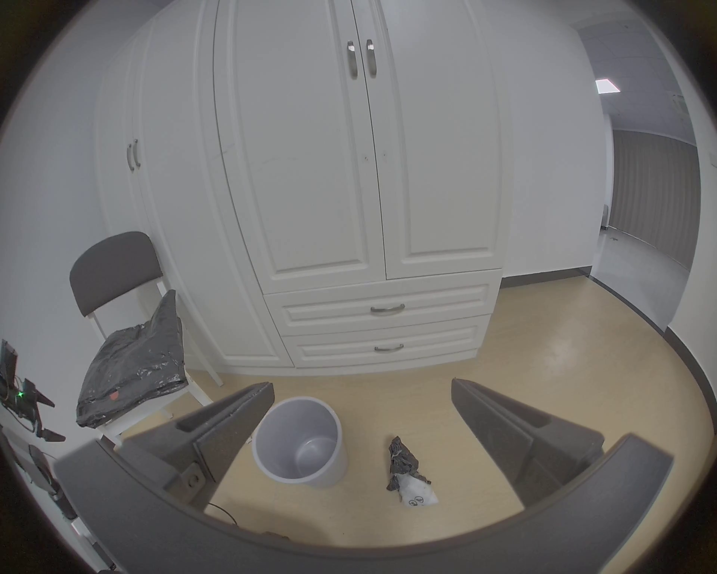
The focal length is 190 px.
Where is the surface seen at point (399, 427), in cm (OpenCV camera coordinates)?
(14.2, 48.3, 57.1)

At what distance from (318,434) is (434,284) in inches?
24.47

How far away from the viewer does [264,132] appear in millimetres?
371

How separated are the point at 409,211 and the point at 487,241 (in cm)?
26.7

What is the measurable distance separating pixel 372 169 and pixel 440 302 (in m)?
0.446

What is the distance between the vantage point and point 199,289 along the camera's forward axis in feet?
1.918

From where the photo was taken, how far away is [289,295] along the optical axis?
0.597 meters

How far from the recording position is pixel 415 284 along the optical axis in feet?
1.885

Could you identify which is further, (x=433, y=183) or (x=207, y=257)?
(x=207, y=257)

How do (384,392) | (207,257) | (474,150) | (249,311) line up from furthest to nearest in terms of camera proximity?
(384,392) → (249,311) → (207,257) → (474,150)

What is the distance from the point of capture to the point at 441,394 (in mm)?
654

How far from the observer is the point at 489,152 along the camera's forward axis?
388 mm

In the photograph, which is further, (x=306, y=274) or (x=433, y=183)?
(x=306, y=274)

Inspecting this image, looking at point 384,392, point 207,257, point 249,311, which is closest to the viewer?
point 207,257

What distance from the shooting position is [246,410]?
0.060 meters

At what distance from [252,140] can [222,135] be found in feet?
0.329

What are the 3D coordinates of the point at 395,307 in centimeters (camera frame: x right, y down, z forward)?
(12.0, 6.3, 60.6)

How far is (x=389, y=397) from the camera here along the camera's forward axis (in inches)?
26.97

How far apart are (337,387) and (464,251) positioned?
2.300ft

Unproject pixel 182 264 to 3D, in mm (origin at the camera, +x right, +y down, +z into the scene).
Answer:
(-622, -84, 537)

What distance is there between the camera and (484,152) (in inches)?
15.34

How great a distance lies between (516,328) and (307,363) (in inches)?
42.91

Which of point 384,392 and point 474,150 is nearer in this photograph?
point 474,150
